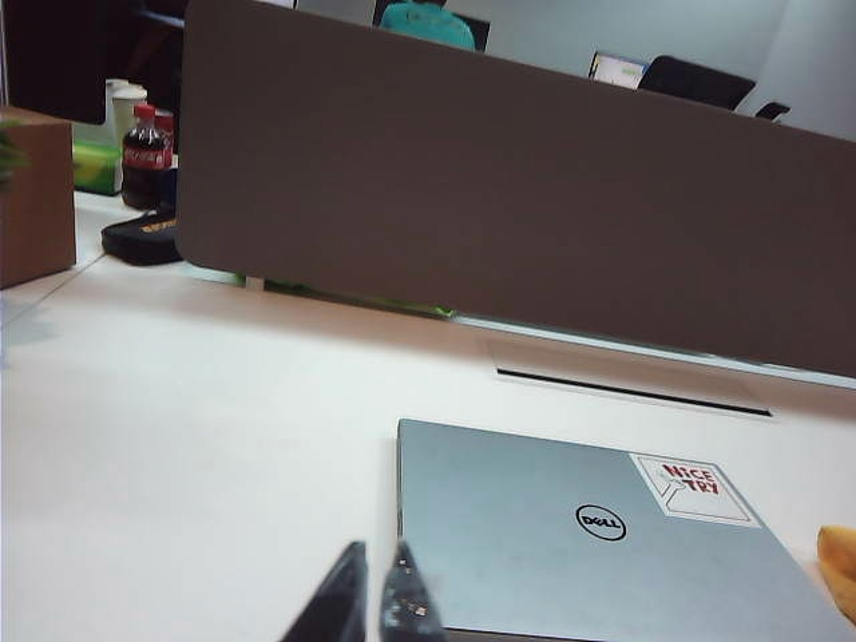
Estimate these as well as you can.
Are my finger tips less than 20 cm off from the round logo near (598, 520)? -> no
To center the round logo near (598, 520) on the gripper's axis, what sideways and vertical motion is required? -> right by 13.5 cm, then down by 29.9 cm
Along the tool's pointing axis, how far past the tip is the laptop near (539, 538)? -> roughly 25.8 cm
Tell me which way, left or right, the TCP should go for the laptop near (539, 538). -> right
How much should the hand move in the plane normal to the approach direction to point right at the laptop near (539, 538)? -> right by 8.2 cm, then down by 28.5 cm
